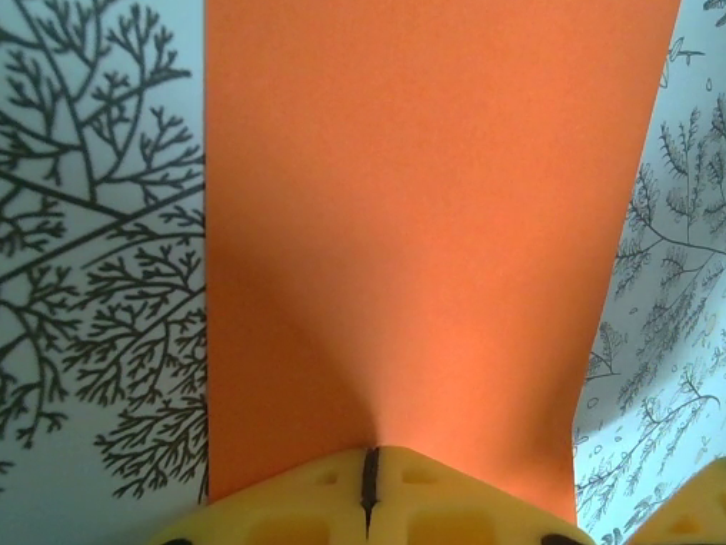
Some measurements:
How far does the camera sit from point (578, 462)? 160 millimetres.
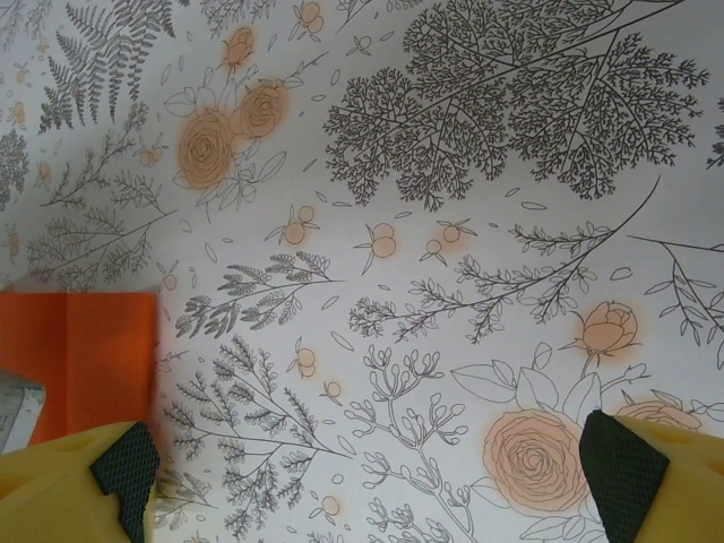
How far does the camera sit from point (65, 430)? 288 millimetres.
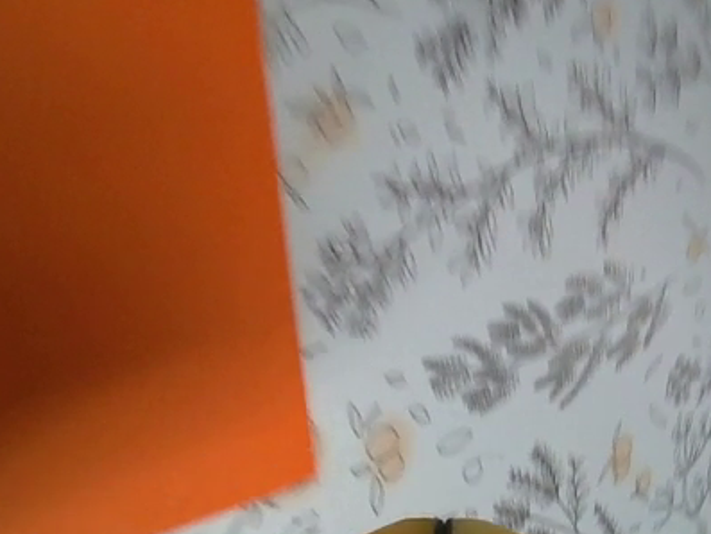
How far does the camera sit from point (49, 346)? 114 millimetres.
